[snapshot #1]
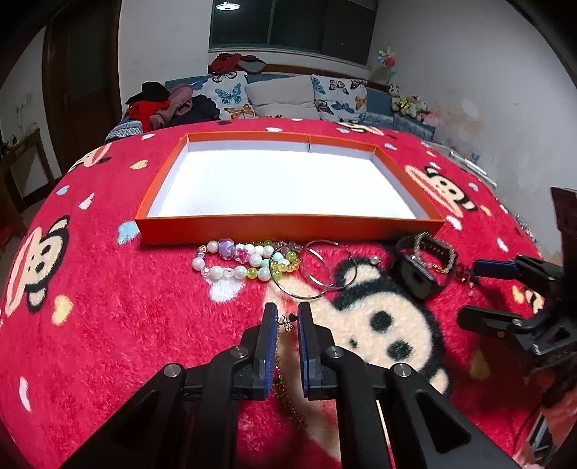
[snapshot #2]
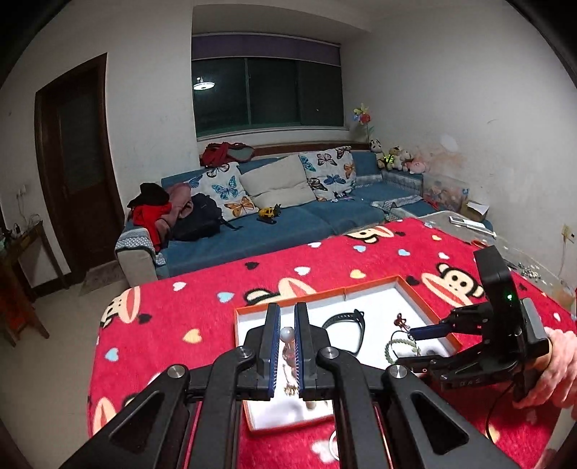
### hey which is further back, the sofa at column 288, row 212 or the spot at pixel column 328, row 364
sofa at column 288, row 212

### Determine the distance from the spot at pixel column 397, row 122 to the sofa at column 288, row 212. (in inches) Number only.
68.1

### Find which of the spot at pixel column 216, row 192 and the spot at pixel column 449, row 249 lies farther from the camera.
spot at pixel column 216, row 192

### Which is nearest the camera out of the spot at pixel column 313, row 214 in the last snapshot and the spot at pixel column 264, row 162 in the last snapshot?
spot at pixel column 313, row 214 in the last snapshot

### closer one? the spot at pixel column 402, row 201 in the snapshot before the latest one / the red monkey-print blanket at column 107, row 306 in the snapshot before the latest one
red monkey-print blanket at column 107, row 306 in the snapshot before the latest one

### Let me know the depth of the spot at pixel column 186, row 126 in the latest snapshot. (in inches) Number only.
60.0

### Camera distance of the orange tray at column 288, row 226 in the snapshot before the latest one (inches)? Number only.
6.7

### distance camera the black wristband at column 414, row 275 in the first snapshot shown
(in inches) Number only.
6.2

